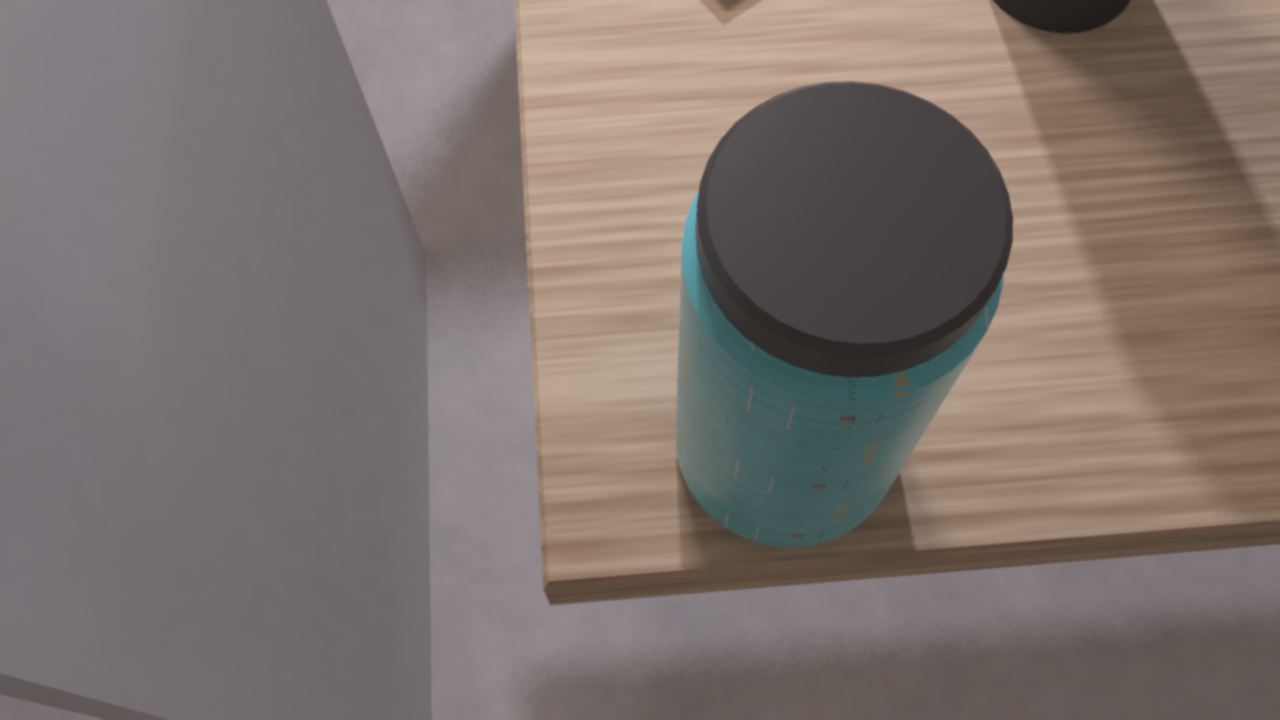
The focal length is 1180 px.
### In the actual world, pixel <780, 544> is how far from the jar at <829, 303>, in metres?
0.145 m.

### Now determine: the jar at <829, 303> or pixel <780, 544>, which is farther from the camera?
Pixel <780, 544>.

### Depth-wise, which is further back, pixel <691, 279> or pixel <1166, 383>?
Pixel <1166, 383>.

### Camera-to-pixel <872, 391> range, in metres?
0.247 m.

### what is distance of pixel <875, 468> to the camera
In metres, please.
0.300 m.

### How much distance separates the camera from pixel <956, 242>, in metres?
0.240 m.

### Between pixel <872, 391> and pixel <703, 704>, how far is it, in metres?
0.908 m.

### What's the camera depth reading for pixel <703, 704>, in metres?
1.099 m.

